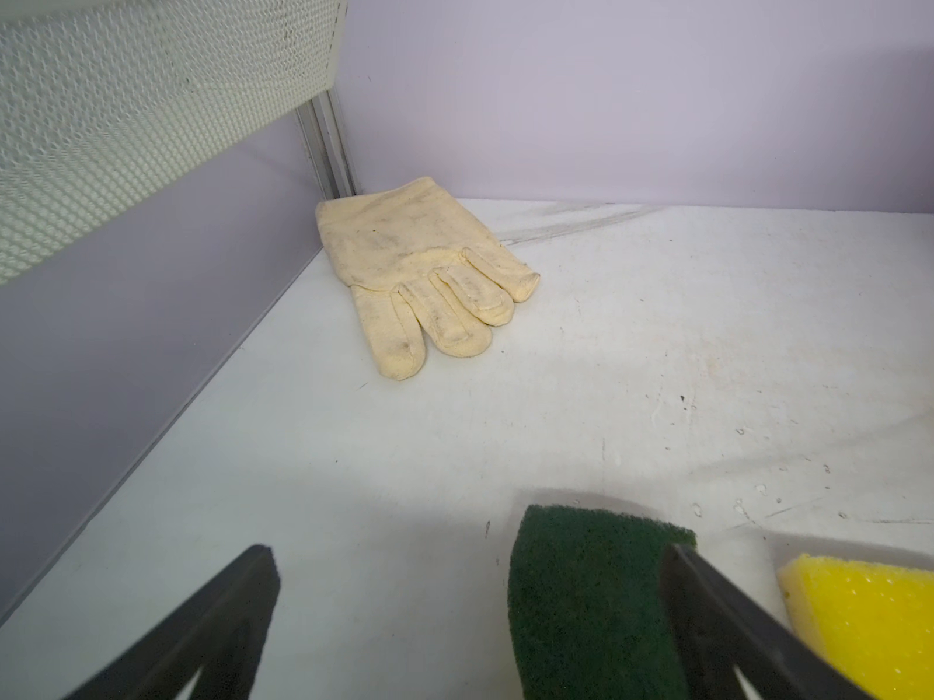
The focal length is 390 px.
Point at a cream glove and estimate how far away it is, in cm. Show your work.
Pixel: (425, 268)
Edge pixels: (354, 298), (493, 236)
Apparent size = √((493 − 354)² + (298 − 236)²) = 152 px
Real size ≈ 12.8 cm
Depth = focal length × real size ÷ apparent size = 390 × 12.8 ÷ 152 = 32.8 cm
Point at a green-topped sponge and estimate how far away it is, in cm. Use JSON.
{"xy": [592, 637], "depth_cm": 13.4}
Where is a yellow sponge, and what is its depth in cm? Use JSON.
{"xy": [919, 633], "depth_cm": 12.9}
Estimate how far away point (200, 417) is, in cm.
24.7
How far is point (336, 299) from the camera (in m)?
0.317
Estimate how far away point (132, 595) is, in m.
0.178
